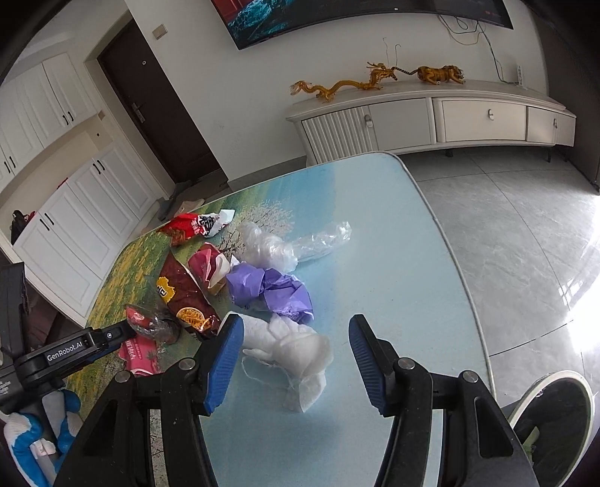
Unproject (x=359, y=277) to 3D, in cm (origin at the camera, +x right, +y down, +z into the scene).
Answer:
(4.6, 1.2, 16.4)

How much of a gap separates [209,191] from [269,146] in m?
0.729

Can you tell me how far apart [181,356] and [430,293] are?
0.678 feet

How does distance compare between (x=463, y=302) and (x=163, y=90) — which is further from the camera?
(x=163, y=90)

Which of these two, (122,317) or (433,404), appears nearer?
(433,404)

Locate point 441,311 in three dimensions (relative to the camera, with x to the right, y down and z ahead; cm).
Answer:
(9.1, 3.2, 12.2)

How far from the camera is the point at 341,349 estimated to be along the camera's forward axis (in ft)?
0.444

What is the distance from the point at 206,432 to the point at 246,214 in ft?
0.792

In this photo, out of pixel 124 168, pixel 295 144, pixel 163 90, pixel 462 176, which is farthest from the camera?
pixel 124 168

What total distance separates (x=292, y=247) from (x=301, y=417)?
0.118m

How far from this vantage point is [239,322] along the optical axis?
0.114 metres

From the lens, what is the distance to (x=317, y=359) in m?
0.118

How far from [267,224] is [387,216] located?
0.126m

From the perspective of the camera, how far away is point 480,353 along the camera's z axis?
9.5cm

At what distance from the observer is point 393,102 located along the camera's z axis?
712 millimetres

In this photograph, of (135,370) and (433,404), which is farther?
(135,370)

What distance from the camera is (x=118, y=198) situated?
159.1cm

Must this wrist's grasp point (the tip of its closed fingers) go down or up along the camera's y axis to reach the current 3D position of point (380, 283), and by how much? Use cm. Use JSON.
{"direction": "up", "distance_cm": 2.1}

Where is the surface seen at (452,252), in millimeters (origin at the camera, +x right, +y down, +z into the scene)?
(116, -6, 144)

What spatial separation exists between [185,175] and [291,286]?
2.431 meters

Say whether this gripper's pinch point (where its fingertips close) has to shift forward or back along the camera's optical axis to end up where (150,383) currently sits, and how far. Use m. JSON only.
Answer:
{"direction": "back", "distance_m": 0.064}

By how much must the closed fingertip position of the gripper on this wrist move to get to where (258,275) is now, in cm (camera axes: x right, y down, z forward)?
(-2.7, -2.6, 2.8)

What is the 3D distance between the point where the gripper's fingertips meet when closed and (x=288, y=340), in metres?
0.011

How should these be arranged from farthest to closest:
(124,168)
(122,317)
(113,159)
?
(124,168), (113,159), (122,317)

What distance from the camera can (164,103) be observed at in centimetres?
146.5

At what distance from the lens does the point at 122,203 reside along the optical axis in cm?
163.2

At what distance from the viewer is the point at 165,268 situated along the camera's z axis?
192 millimetres
